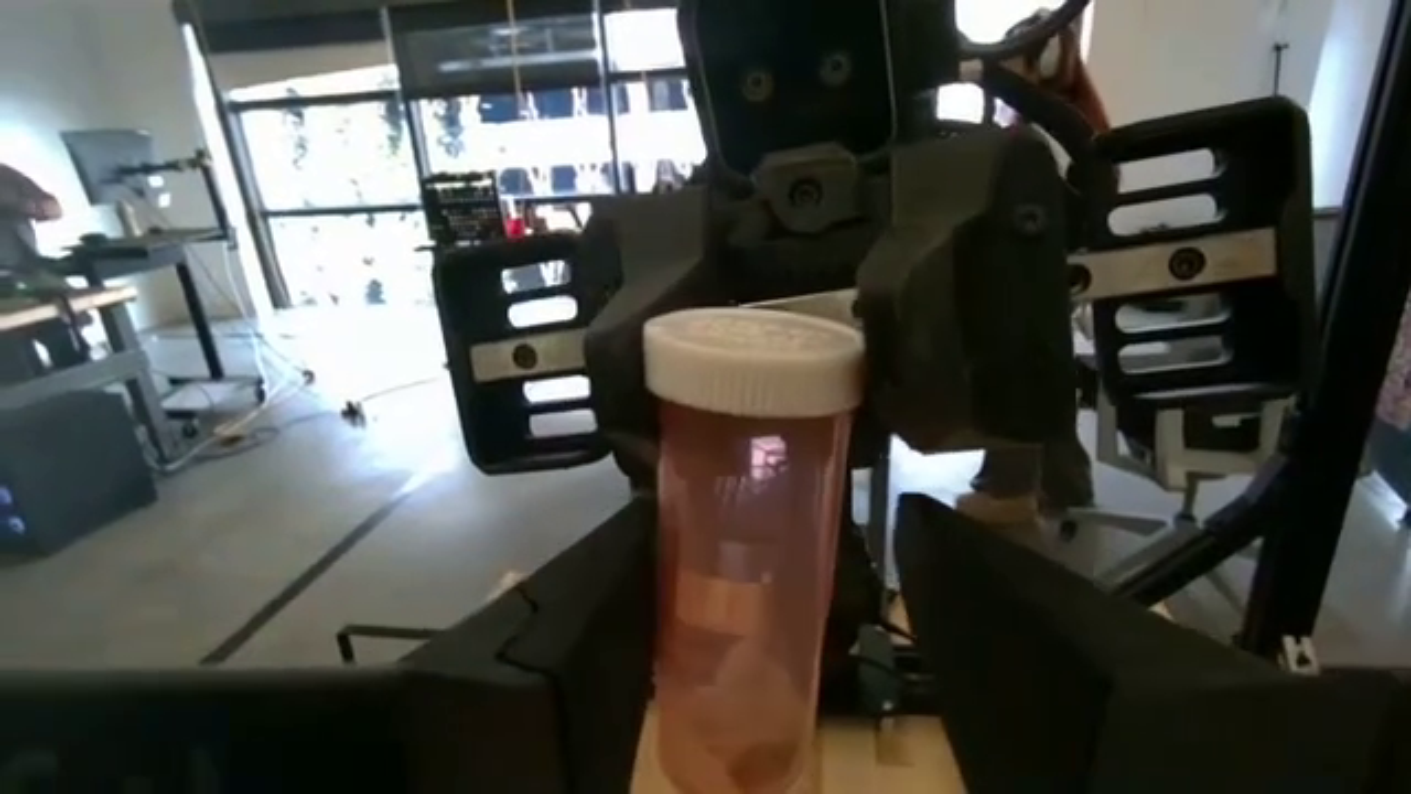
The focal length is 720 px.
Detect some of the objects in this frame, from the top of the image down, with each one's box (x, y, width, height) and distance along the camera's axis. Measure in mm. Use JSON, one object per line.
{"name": "office chair", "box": [1058, 104, 258, 476], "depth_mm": 147}
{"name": "black computer monitor", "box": [62, 130, 95, 75], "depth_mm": 3539}
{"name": "standing desk", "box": [64, 229, 163, 153], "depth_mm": 3318}
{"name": "standing desk", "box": [0, 287, 183, 176], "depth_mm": 3299}
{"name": "black box", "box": [0, 393, 157, 163], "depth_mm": 2845}

